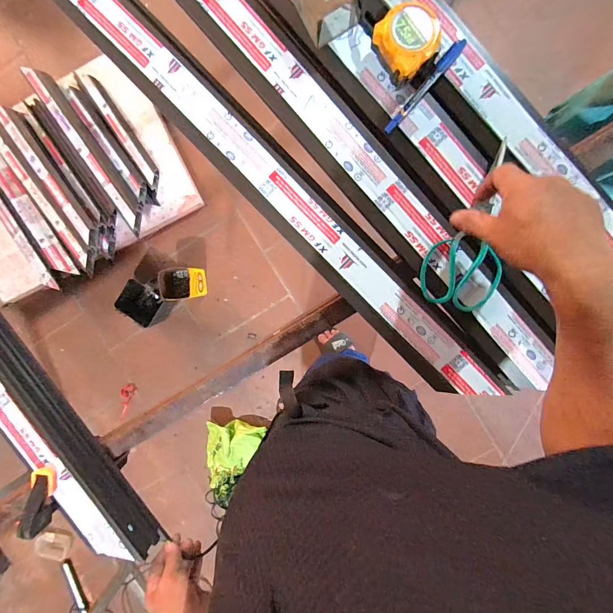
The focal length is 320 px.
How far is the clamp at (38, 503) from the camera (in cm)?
48.0
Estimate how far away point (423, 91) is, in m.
0.399
